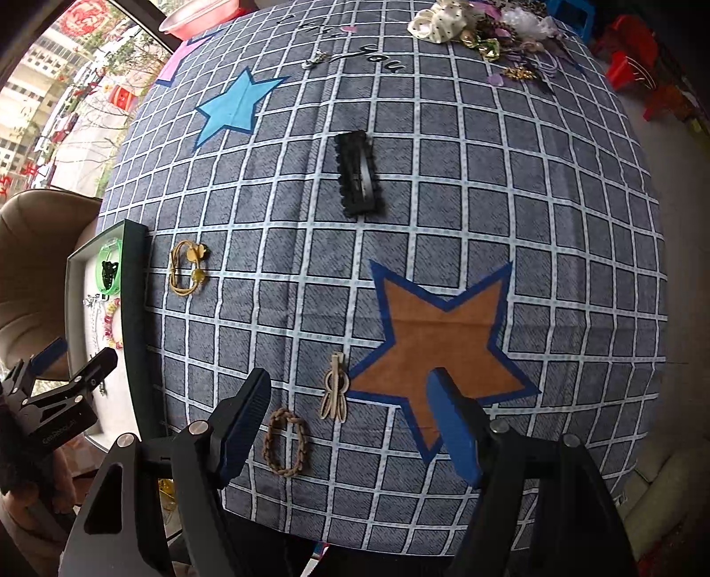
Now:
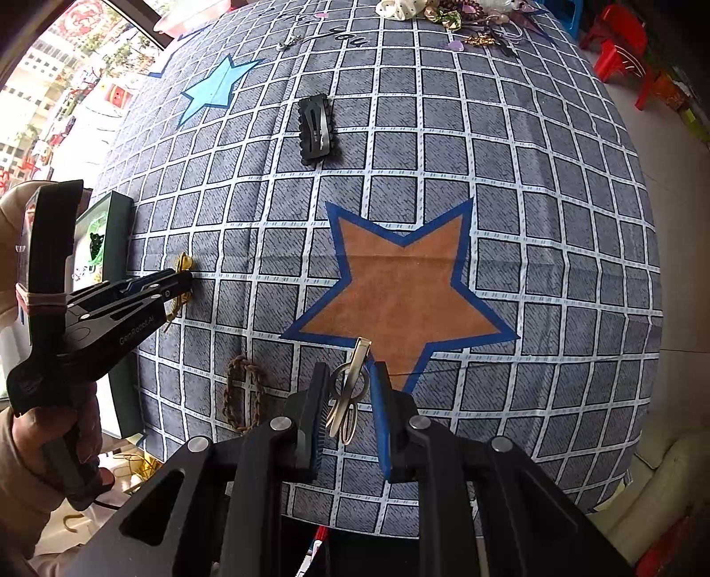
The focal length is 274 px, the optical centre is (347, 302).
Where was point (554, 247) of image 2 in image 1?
[578, 309]
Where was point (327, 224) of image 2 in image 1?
[372, 285]
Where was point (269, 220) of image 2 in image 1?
[309, 274]
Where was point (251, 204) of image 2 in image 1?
[288, 255]
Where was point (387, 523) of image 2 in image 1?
[413, 545]
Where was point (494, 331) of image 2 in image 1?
[520, 387]
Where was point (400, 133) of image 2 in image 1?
[445, 186]
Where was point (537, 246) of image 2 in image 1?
[565, 308]
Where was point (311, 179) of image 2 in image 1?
[353, 232]
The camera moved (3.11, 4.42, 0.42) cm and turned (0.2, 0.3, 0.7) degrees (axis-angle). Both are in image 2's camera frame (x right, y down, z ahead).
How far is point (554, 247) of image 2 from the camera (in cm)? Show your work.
Match in image 1: (578, 309)
Lens distortion: too large to triangulate
Depth by eye: about 15.7 cm
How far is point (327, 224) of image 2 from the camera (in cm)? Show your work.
Match in image 1: (372, 285)
Lens distortion: small
Without the rotation = (372, 285) rotated by (-0.2, -0.3, -0.7) degrees = (370, 286)
Shift in y = 286 - 224 = 62 px
Pixels from centre = 286 - 302 = -16 px
Depth = (focal length * move down - pixels from centre * move ahead) / shift = (274 * 4.42 - (-16) * 0.42) / 62 = (1211.08 - (-6.72)) / 62 = 1217.8 / 62 = 19.6 cm
